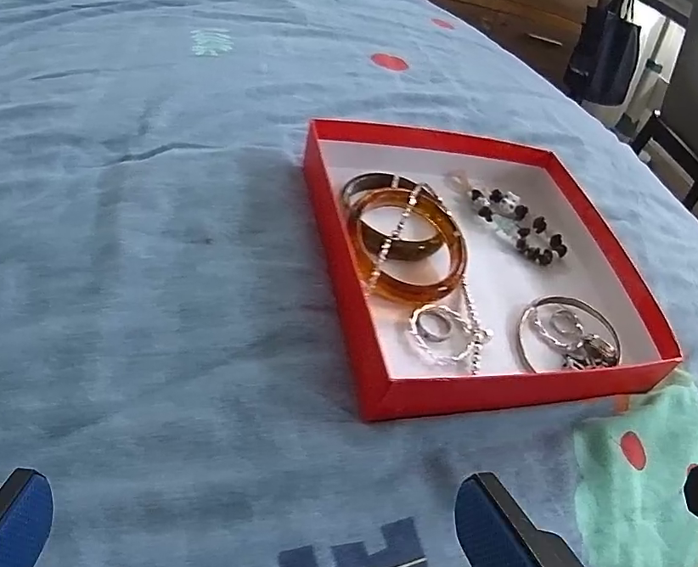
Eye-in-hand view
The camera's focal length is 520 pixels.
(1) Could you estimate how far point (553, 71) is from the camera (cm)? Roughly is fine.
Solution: Looks like 180 centimetres.
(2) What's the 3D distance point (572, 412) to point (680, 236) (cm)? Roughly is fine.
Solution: About 29 centimetres.
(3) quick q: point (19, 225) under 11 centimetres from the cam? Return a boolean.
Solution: False
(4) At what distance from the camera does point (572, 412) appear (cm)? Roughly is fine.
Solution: Around 26 centimetres.
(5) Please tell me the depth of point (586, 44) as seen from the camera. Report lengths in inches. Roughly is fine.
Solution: Its depth is about 60 inches.
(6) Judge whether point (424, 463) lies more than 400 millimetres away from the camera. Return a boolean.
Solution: False
